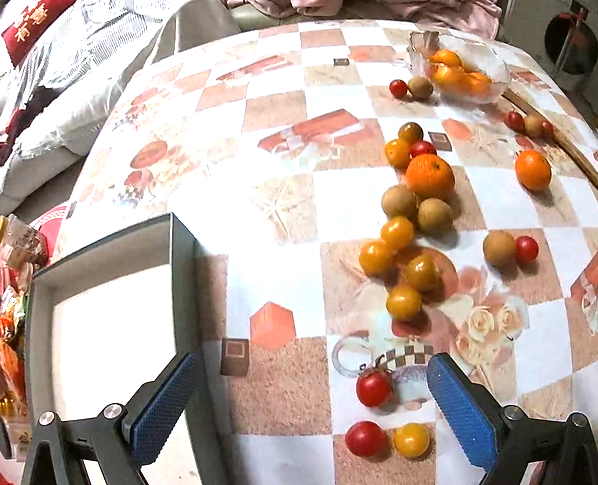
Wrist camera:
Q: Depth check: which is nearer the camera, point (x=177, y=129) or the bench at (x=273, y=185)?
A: The bench at (x=273, y=185)
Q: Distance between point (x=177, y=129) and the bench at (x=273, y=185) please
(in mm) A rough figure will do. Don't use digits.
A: One hundred sixty-two millimetres
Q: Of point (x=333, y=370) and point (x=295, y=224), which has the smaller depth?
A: Point (x=333, y=370)
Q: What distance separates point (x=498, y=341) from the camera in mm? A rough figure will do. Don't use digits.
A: One hundred thirty-nine millimetres
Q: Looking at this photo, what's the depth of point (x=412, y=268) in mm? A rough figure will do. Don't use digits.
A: One hundred fifty-four millimetres
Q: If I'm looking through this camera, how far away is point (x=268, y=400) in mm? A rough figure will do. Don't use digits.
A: One hundred forty-eight millimetres
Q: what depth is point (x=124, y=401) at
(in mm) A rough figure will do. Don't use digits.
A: One hundred fifty millimetres
